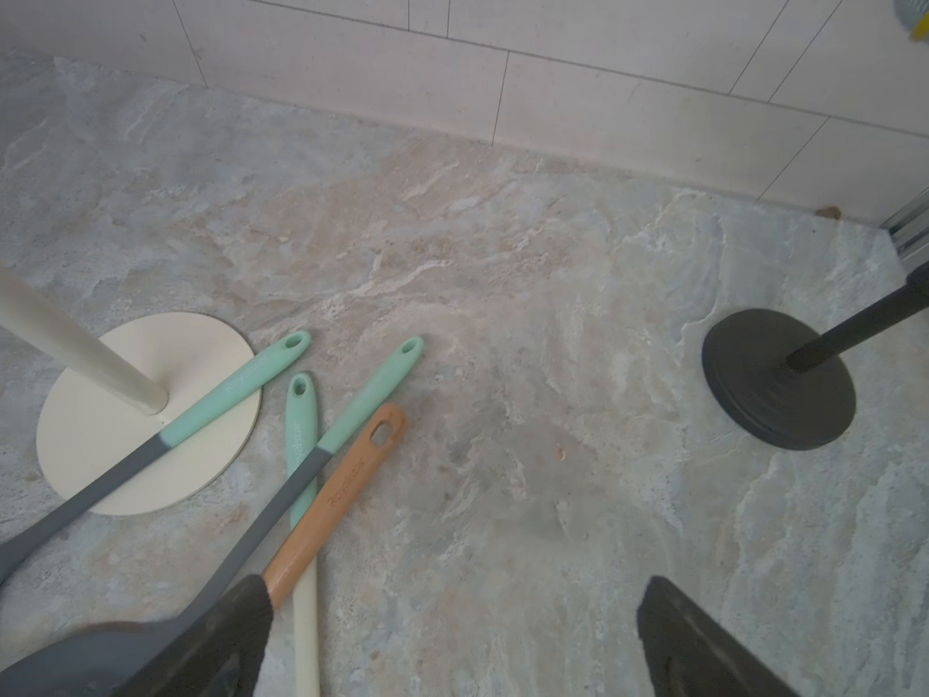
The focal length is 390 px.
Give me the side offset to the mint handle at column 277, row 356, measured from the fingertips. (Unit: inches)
5 inches left
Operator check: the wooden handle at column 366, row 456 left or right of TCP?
left
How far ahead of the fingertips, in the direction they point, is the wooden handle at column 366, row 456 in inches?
roughly 5 inches
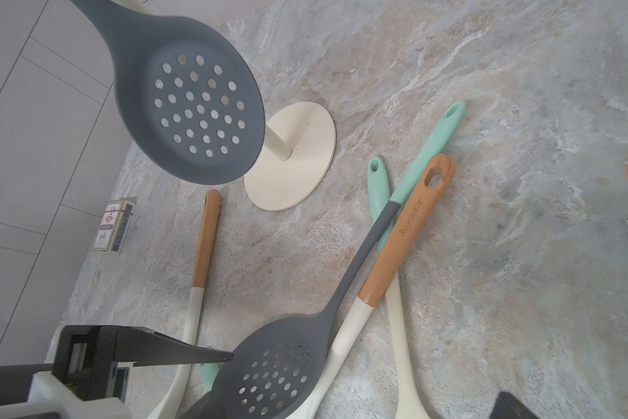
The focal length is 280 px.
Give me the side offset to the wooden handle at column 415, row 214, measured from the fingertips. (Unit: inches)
2 inches right
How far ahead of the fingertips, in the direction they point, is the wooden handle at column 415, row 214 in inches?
roughly 6 inches
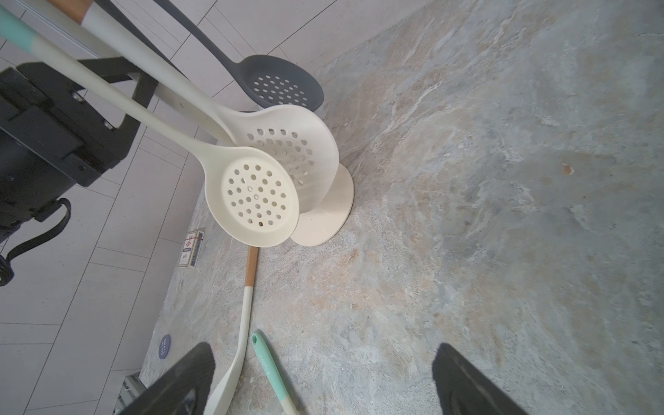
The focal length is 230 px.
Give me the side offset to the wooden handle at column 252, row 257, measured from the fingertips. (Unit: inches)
5 inches left
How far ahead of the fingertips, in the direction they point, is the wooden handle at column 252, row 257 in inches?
roughly 12 inches
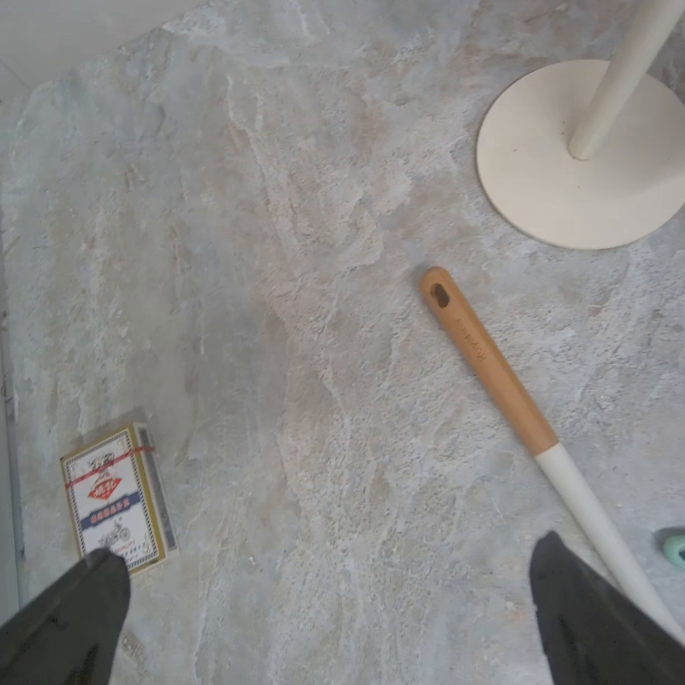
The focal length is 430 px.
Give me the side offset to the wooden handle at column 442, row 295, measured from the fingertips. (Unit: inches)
3 inches right
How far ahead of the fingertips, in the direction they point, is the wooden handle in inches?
roughly 8 inches
